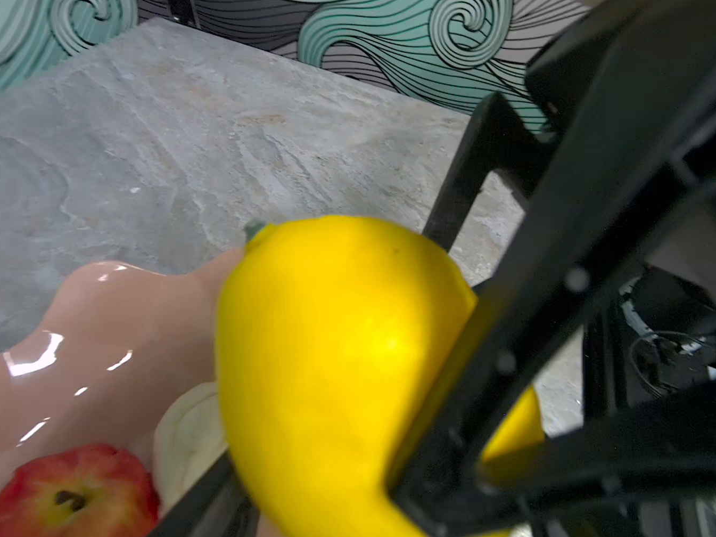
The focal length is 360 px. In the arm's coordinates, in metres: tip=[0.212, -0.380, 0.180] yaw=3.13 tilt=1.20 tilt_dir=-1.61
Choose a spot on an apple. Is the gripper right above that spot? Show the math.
Apple: at (79, 497)
Where the gripper would land: (386, 441)
Offset right in the image ≈ -0.129 m
Offset up in the image ≈ 0.002 m
Image right, in the arm's axes = (cos(yaw), sin(yaw)) = (cos(3.13), sin(3.13)) = (-1.000, 0.012)
Image up, in the arm's axes = (-sin(yaw), cos(yaw)) = (-0.012, -1.000)
Move = offset right * image right + offset up * image up = -0.129 * (-1.000, 0.012) + 0.002 * (-0.012, -1.000) = (0.129, -0.004) m
Goal = tip + move = (0.212, -0.380) + (0.129, -0.004) = (0.341, -0.384) m
Distance to move = sqrt(0.129^2 + (-0.004)^2) = 0.129 m
Lined up (within 0.02 m)? 0.129 >= 0.02, so no
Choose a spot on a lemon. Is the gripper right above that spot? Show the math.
Lemon: at (349, 301)
Where the gripper would land: (386, 441)
Offset right in the image ≈ -0.010 m
Offset up in the image ≈ 0.008 m
Image right, in the arm's axes = (cos(yaw), sin(yaw)) = (cos(3.13), sin(3.13)) = (-1.000, 0.012)
Image up, in the arm's axes = (-sin(yaw), cos(yaw)) = (-0.012, -1.000)
Move = offset right * image right + offset up * image up = -0.010 * (-1.000, 0.012) + 0.008 * (-0.012, -1.000) = (0.010, -0.008) m
Goal = tip + move = (0.212, -0.380) + (0.010, -0.008) = (0.222, -0.388) m
Distance to move = sqrt(0.010^2 + (-0.008)^2) = 0.013 m
Lined up (within 0.02 m)? 0.013 < 0.02, so yes
